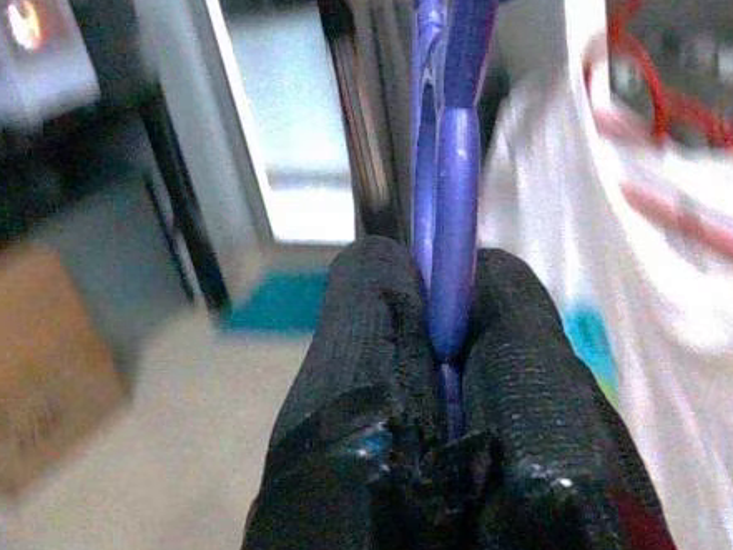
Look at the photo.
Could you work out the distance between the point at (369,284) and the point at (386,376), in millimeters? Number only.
15
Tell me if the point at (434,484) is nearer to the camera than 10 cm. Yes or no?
Yes.
